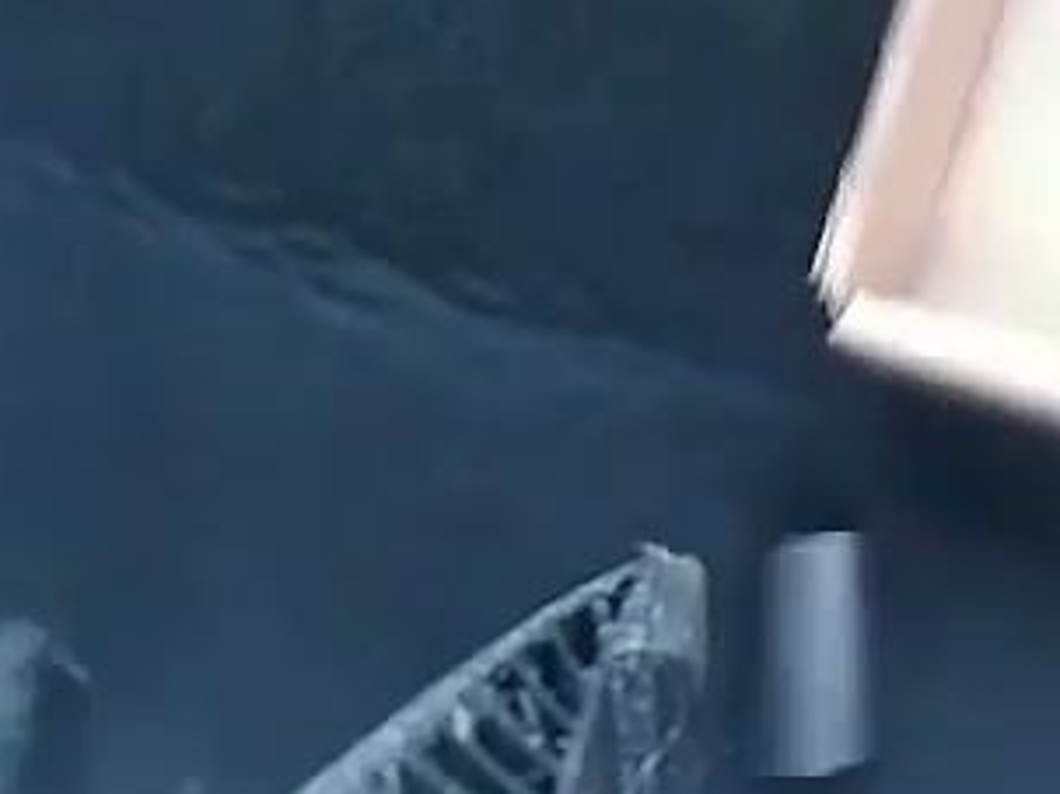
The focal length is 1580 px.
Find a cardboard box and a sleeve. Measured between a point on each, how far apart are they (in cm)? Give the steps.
Cardboard box: at (928, 68), depth ≈ 24.1 cm
Sleeve: at (816, 655), depth ≈ 24.8 cm
Offset across the image ≈ 9.2 cm
Depth offset = 24.8 − 24.1 = 0.7 cm
Total distance = √(offset across the image² + depth offset²) = √(9.2² + 0.7²) = 9.2 cm
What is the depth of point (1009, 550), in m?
0.260
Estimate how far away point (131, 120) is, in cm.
31.3
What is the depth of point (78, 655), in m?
0.295
